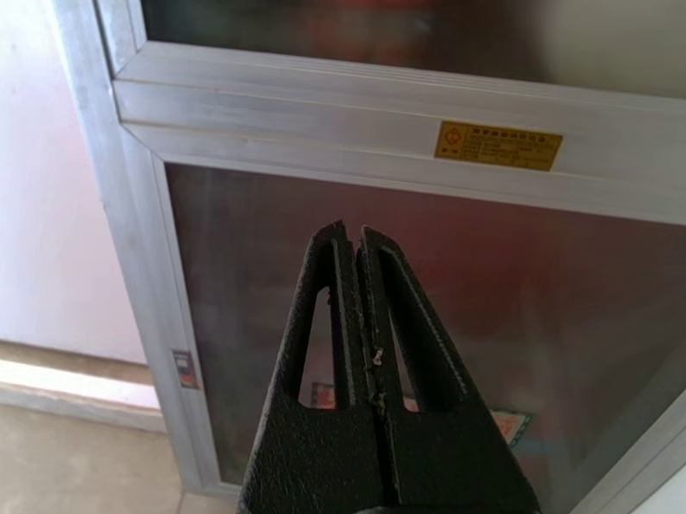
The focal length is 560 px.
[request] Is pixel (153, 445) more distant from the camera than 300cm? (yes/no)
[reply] no
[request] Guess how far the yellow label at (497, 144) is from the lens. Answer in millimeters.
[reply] That's 411mm.
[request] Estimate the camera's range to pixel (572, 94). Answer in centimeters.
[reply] The camera is 38.2cm from pixel (572, 94).
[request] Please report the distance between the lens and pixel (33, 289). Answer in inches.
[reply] Somewhere near 37.7in.
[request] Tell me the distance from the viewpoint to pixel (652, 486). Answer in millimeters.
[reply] Roughly 689mm from the viewpoint.
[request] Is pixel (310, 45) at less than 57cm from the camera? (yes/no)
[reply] yes
